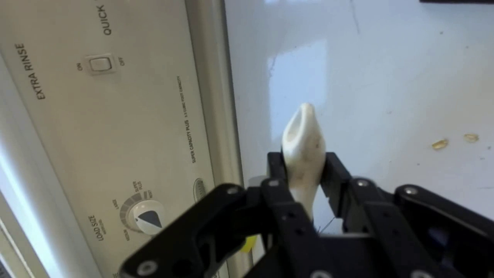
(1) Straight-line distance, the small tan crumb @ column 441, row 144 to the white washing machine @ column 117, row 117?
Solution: About 26.8 centimetres.
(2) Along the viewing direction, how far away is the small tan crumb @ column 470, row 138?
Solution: Somewhere near 19.0 centimetres.
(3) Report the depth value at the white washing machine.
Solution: Somewhere near 26.3 centimetres.
